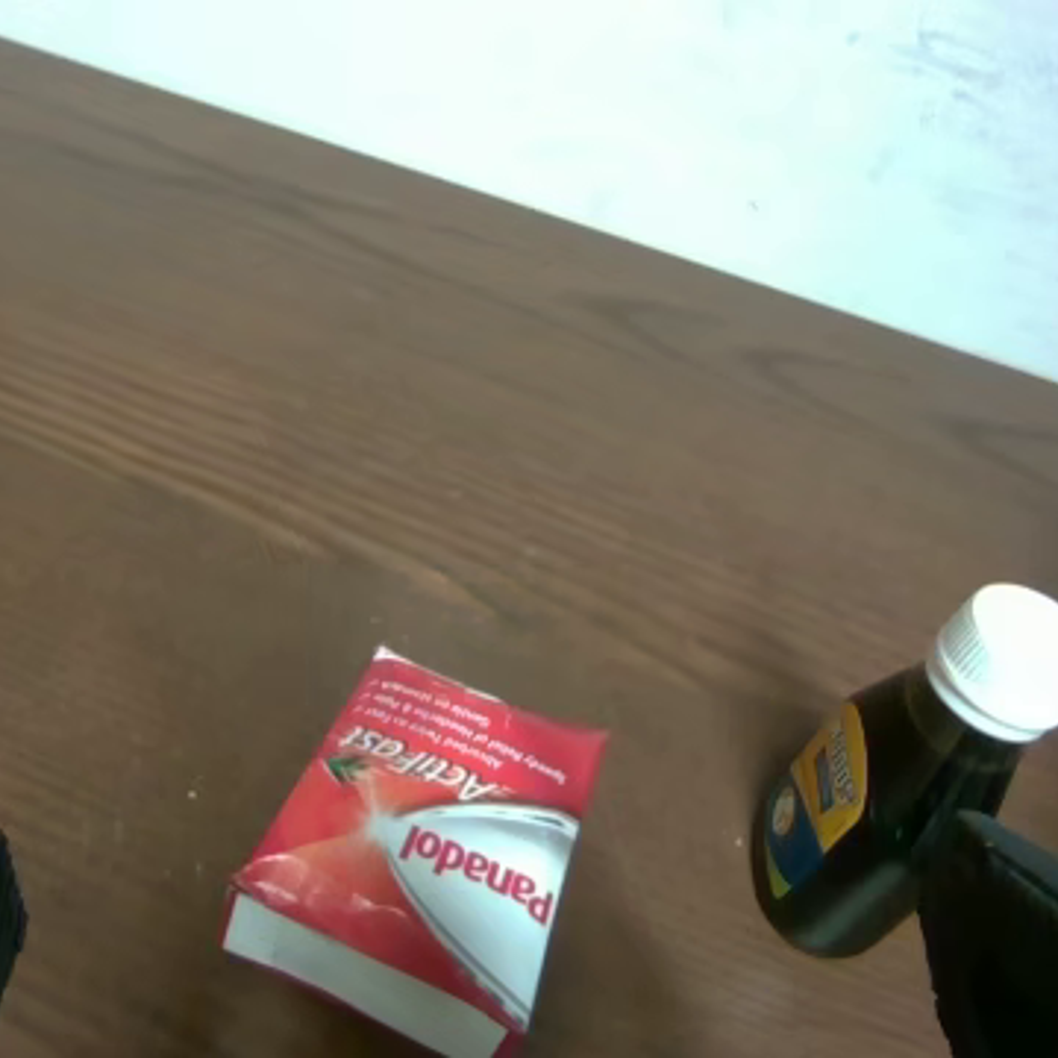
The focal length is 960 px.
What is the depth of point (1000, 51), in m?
0.485
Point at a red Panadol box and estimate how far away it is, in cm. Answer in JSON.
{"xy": [398, 897], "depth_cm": 21.6}
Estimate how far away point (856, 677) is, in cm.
34.8
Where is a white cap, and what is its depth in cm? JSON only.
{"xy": [1018, 662], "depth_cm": 20.3}
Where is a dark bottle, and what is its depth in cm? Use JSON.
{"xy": [906, 762], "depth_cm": 22.3}
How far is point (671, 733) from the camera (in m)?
0.311
